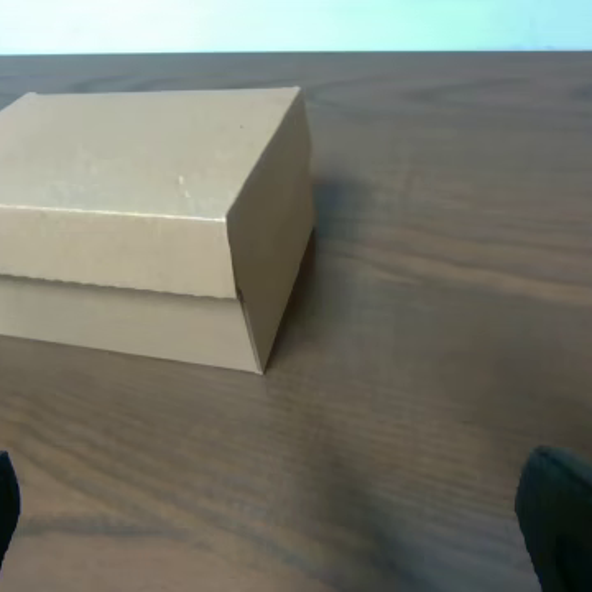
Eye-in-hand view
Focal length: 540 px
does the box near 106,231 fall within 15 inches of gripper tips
Yes.
